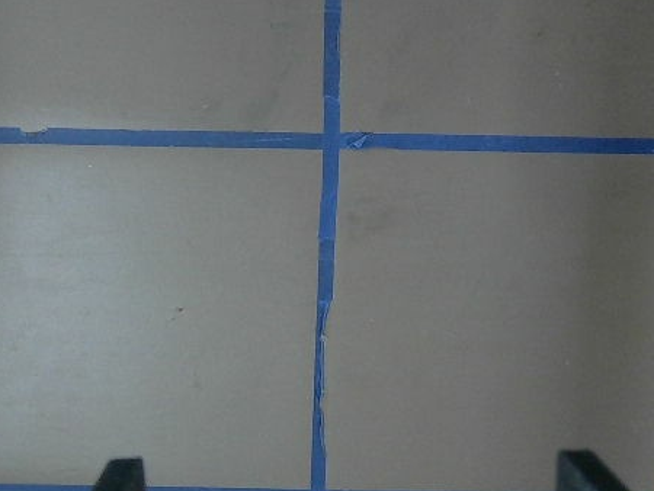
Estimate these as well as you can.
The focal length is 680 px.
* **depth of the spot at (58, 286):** 423 millimeters.
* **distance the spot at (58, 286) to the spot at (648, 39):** 393 millimeters.
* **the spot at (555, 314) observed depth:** 444 millimeters.
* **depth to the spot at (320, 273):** 430 millimeters.
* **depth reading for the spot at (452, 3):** 400 millimeters.
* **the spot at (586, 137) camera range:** 421 millimeters.
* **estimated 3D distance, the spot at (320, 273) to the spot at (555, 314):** 154 millimeters.
